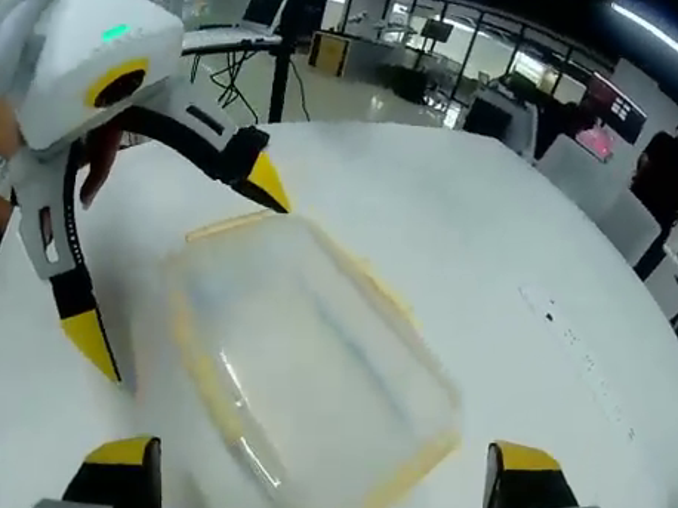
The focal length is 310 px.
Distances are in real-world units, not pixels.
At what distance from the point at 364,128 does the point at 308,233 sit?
36.4 centimetres

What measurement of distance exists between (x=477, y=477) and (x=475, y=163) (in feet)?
1.959

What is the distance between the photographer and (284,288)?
0.849ft

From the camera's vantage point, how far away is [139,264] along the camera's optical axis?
0.239 m

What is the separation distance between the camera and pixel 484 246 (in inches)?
14.95

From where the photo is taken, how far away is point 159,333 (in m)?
0.199

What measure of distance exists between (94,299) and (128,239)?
0.165 meters

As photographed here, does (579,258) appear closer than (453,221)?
No

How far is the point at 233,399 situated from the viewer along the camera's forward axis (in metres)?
0.180

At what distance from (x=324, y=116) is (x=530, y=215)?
224.5cm

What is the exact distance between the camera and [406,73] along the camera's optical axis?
3859 mm

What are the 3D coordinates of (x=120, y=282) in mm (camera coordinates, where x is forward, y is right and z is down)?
(221, -187, 19)

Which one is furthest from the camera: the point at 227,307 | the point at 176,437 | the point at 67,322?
the point at 227,307

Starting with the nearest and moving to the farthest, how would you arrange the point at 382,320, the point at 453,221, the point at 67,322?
the point at 67,322 < the point at 382,320 < the point at 453,221

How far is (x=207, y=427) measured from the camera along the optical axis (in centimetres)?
16.2

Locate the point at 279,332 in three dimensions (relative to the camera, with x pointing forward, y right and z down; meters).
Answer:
(0.227, -0.045, 0.059)

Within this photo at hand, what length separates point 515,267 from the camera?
367 millimetres

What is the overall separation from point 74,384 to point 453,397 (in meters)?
0.292

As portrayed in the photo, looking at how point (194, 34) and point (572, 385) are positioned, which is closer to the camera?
point (572, 385)

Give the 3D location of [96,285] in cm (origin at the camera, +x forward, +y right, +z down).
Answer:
(21.2, -21.1, 2.1)

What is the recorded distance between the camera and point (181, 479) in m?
0.132

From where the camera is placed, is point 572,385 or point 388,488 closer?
point 388,488

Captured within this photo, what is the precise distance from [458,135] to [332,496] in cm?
81.3
